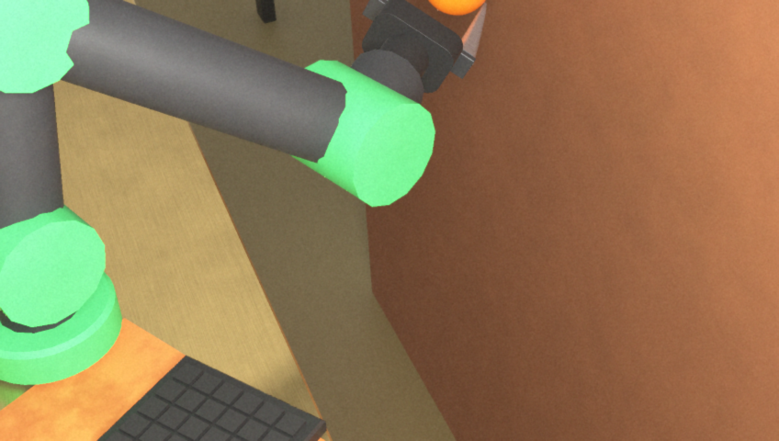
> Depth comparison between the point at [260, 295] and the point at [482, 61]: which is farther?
Of the point at [260, 295] and the point at [482, 61], the one sitting further away is the point at [482, 61].
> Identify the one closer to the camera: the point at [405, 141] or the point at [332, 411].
The nearer to the camera, of the point at [405, 141] and the point at [332, 411], is the point at [405, 141].
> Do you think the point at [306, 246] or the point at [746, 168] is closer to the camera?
Of the point at [306, 246] and the point at [746, 168], the shallower in depth is the point at [746, 168].
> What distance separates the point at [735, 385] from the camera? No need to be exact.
The camera is separated from the point at [735, 385] by 91 cm.
